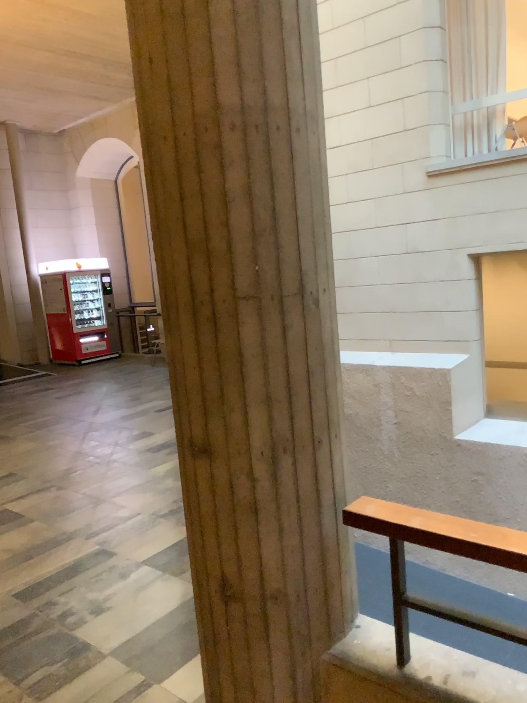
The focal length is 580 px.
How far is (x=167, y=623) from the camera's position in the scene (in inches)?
106

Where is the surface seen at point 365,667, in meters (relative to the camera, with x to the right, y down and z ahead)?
(0.29, 0.91, 1.64)

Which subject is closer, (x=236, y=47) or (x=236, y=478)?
(x=236, y=47)

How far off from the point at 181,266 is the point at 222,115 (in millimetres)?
404

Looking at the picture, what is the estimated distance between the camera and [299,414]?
162 centimetres

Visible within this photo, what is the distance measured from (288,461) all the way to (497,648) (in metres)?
0.79

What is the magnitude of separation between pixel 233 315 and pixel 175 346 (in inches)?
8.9

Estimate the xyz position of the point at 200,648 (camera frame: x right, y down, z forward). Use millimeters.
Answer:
(-195, 958, 1833)

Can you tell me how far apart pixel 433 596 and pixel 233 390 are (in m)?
0.82

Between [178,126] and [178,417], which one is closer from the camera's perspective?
[178,126]

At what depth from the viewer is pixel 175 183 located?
5.10 ft

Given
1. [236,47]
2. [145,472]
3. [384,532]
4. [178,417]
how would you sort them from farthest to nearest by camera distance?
[145,472] → [178,417] → [384,532] → [236,47]

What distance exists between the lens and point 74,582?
10.3 ft

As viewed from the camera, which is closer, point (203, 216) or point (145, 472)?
point (203, 216)

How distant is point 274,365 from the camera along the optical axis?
62.2 inches

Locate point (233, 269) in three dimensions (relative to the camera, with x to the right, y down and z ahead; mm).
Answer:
(-76, -197, 1534)

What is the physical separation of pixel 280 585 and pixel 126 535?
2263 millimetres

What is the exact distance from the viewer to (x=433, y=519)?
1498mm

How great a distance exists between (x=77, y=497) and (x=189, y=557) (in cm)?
280

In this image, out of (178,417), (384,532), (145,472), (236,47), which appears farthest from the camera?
(145,472)

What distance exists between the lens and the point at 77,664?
2459mm

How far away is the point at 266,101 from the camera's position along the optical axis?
4.90 ft

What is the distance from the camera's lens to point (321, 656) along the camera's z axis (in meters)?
1.72
